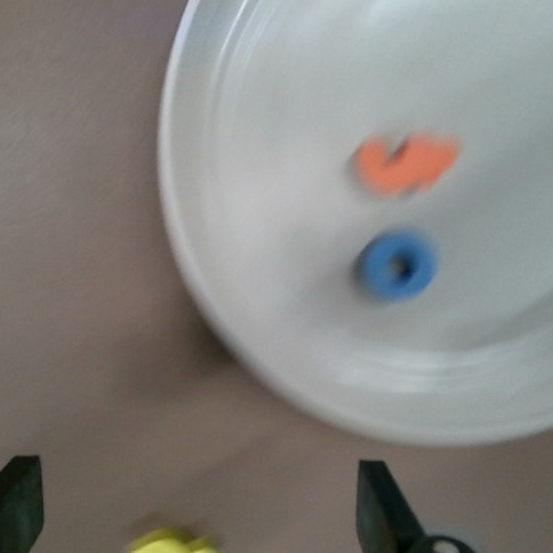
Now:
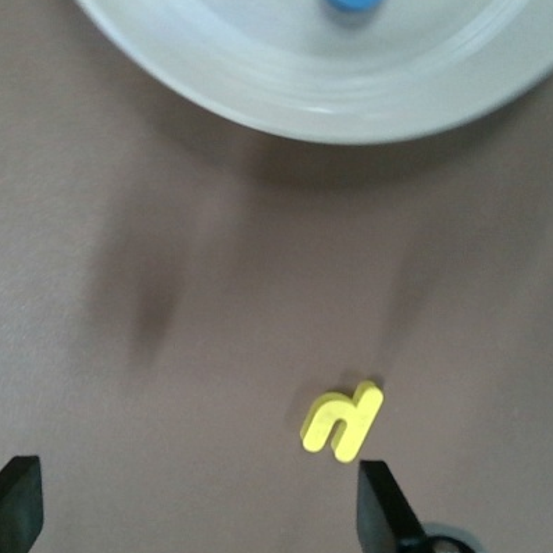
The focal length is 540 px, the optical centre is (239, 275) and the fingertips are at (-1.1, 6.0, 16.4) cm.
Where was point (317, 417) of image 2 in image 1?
[147, 547]
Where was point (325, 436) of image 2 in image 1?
out of view
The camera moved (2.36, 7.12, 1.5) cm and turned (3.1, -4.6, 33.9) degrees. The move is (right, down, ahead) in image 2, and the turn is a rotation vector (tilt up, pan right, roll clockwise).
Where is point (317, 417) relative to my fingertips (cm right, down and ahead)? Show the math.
Match in image 1: (147, 547)
Lens distortion: small
With the camera's turn undone = (147, 547) rotated by (-3.1, 4.6, -33.9) degrees = (367, 576)
Disparity in y = 576 - 417 = 159 px
Pixels from centre = 576 - 275 = 301 px
Depth = (focal length * move down - pixels from centre * move ahead) / disparity = (540 * 7.12 - 301 * 1.5) / 159 = (3844.8 - 451.5) / 159 = 3393.3 / 159 = 21.3 cm
Right of the camera = (x - centre x) * depth / focal length = (317 - 239) * 21.3 / 540 = 3.1 cm
Down from the camera = (y - centre y) * depth / focal length = (417 - 275) * 21.3 / 540 = 5.6 cm
From the fingertips = (right, down, depth) - fingertips = (3.1, 5.6, 21.3) - (-1.1, 6.0, 16.4) = (4.2, -0.4, 4.9) cm
Between the fingers? no
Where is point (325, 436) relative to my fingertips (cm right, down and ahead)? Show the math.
Match in image 1: out of view, so can't triangulate
Estimated depth ≈ 21.4 cm
Right of the camera = (x - centre x) * depth / focal length = (325 - 239) * 21.4 / 540 = 3.4 cm
Down from the camera = (y - centre y) * depth / focal length = (436 - 275) * 21.4 / 540 = 6.4 cm
From the fingertips = (right, down, depth) - fingertips = (3.4, 6.4, 21.4) - (-1.1, 6.0, 16.4) = (4.5, 0.4, 5.0) cm
Between the fingers? no
